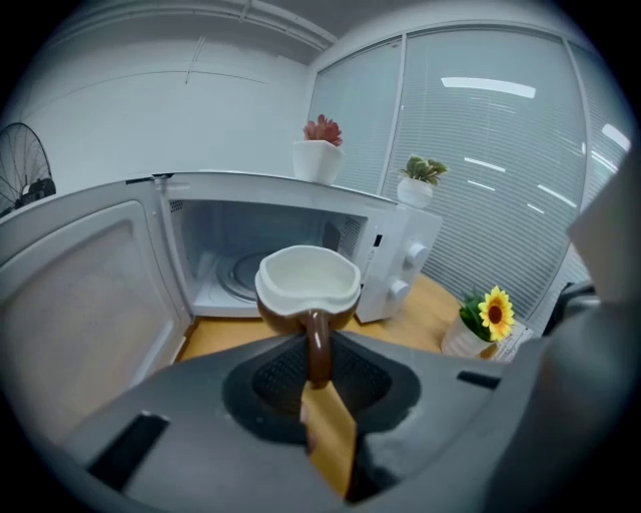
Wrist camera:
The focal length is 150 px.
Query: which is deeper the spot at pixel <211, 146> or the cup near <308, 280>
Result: spot at pixel <211, 146>
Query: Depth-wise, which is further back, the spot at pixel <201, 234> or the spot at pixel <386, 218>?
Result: spot at pixel <201, 234>
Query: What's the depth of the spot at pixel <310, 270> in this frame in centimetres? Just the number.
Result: 15.6
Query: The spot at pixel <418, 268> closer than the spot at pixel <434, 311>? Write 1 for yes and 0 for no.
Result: 1
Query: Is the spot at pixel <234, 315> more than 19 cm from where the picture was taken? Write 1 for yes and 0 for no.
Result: 1
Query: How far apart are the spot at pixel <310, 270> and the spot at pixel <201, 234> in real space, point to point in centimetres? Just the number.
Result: 28.6
